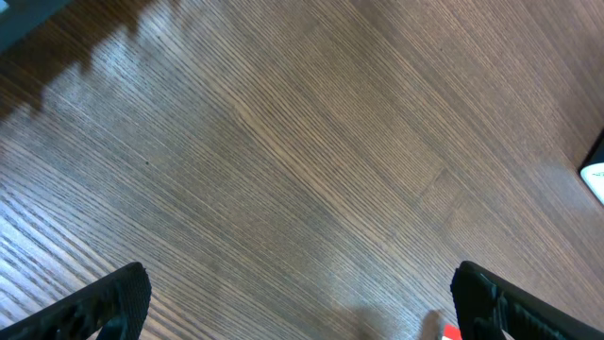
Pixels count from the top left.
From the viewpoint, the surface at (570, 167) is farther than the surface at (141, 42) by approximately 12.5 cm.
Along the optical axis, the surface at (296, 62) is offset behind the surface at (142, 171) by 3.1 cm.
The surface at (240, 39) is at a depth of 21.8 cm.
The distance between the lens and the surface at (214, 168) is 21.3 cm.
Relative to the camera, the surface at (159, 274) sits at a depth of 20.2 cm.
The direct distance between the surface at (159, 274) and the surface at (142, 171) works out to 6.9 cm.
